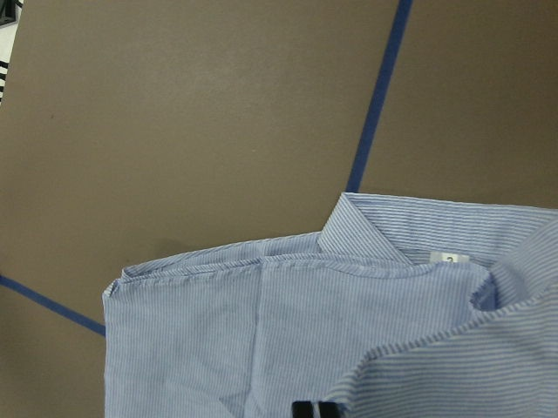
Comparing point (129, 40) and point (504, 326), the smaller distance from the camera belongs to point (504, 326).
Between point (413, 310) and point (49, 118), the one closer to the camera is point (413, 310).
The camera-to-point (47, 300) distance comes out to 41.2 centimetres.
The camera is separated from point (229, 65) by 35.1 centimetres.
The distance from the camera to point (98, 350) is 38.8 centimetres.
